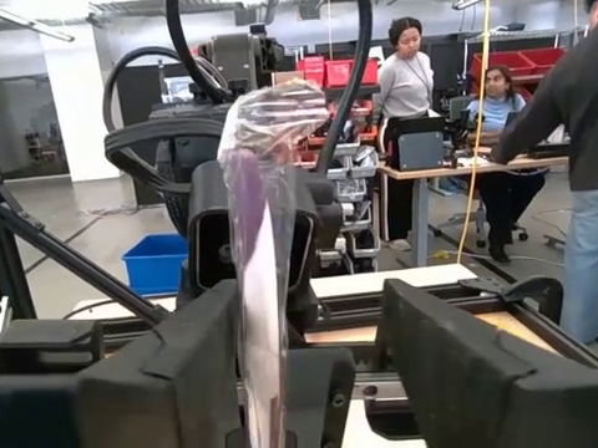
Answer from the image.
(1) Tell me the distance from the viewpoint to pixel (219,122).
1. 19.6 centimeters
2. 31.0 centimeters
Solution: 1. 19.6 centimeters
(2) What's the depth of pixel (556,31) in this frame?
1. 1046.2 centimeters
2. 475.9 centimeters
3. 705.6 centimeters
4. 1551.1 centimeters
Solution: 2. 475.9 centimeters
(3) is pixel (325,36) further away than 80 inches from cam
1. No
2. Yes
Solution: 2. Yes
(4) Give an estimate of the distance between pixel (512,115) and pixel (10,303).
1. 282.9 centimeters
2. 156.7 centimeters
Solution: 1. 282.9 centimeters
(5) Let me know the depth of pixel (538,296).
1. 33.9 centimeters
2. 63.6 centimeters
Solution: 2. 63.6 centimeters
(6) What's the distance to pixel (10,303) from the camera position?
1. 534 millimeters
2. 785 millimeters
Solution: 1. 534 millimeters
